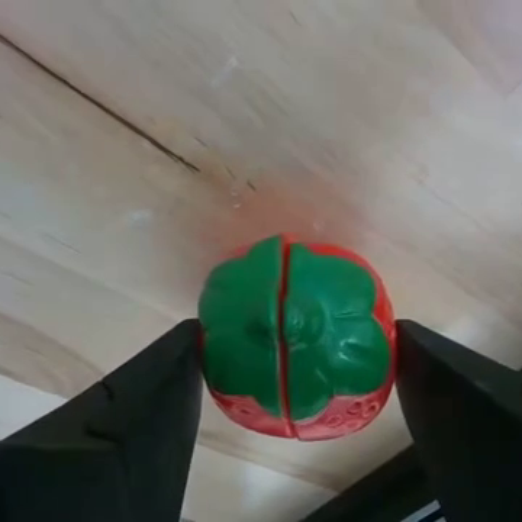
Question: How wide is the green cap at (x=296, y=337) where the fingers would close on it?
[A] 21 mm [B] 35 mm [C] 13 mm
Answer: [B] 35 mm

